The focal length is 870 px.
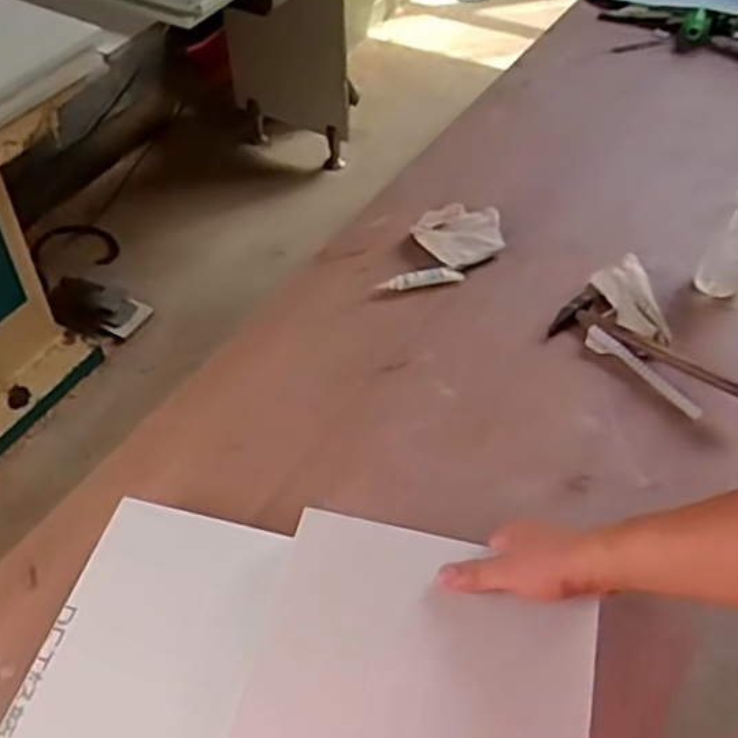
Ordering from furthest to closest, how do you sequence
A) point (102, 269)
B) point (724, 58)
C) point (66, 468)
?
point (102, 269) → point (66, 468) → point (724, 58)

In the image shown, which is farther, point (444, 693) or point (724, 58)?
point (724, 58)

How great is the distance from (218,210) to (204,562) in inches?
67.45

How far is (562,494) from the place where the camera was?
0.918 metres

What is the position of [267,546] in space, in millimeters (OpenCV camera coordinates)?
(-94, 165, 797)

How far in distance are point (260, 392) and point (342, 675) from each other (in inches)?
13.24

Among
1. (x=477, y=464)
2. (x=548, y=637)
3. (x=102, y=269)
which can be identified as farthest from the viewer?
(x=102, y=269)

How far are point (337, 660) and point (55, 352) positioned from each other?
4.944 ft

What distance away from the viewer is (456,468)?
0.943m

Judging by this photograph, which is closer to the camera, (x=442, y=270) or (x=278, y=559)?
(x=278, y=559)

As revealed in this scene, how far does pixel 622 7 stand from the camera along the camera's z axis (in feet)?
5.221

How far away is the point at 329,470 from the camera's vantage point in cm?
93.4

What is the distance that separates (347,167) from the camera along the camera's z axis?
2644mm

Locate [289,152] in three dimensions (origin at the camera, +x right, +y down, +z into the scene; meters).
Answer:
(-0.261, -0.708, 2.818)

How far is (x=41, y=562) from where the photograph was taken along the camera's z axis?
2.787ft

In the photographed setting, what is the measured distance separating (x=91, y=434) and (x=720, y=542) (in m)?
1.634

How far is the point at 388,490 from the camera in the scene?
3.060ft

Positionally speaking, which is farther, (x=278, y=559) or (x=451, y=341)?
(x=451, y=341)

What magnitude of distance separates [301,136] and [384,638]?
2.184 metres

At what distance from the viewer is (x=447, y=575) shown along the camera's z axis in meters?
0.742

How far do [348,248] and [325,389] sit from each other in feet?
0.849

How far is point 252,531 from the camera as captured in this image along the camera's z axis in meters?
0.811

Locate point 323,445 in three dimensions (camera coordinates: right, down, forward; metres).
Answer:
(-0.050, 0.084, 0.945)
